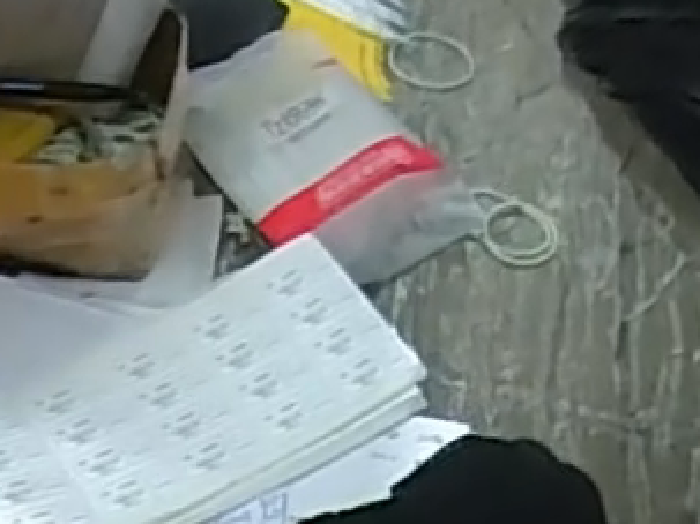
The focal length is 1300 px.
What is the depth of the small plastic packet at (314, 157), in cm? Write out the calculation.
Opposite edges: (212, 65), (415, 265)
Physical size ≈ 15.5 cm
Size in pixels = √((415 − 212)² + (265 − 65)²) = 285 px
Depth = focal length × physical size / size in pixels = 1300 × 15.5 / 285 = 70.7 cm
